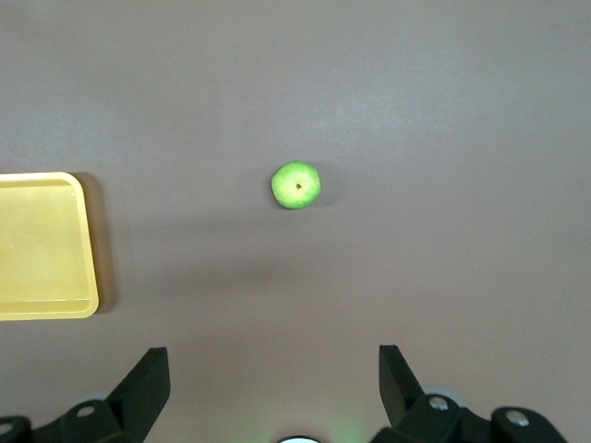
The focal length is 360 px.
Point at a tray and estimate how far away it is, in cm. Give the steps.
Position in the image: (48, 281)
Edges: (49, 173), (49, 317)
Size in pixels = 317 - 173 = 144 px
True size ≈ 26.5 cm
Distance from the camera = focal length × true size / size in pixels = 360 × 26.5 / 144 = 66.2 cm
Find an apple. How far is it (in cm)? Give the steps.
Position in the image: (296, 180)
Edges: (274, 196), (318, 174)
Size in pixels = √((318 - 274)² + (196 - 174)²) = 49 px
True size ≈ 7.7 cm
Distance from the camera = focal length × true size / size in pixels = 360 × 7.7 / 49 = 56.6 cm
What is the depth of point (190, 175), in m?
0.619
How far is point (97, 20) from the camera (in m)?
0.578
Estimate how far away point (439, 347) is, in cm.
66.1
